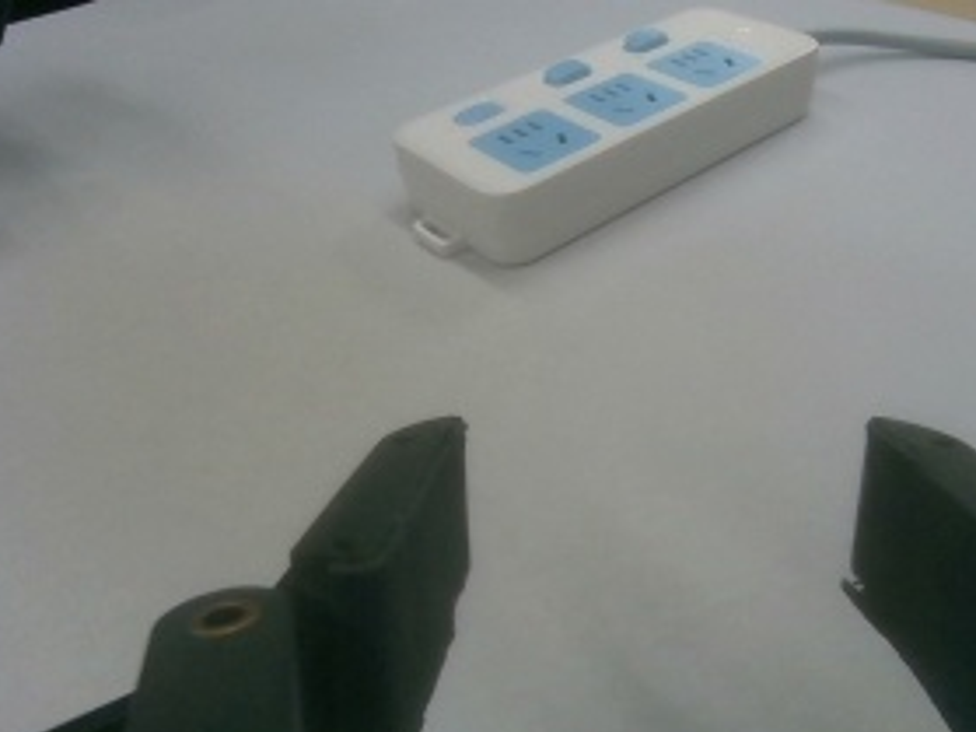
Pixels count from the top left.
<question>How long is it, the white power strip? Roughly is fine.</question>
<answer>roughly 17 cm</answer>
